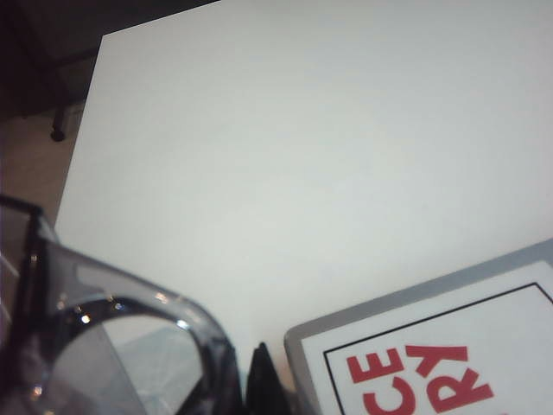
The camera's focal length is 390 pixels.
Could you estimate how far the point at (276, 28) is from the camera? 0.469 m from the camera.
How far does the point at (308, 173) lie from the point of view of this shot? I'd estimate 0.242 m.
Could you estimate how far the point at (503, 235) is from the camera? Close to 0.176 m.
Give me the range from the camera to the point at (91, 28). The point at (91, 28) sits about 2.097 m away.
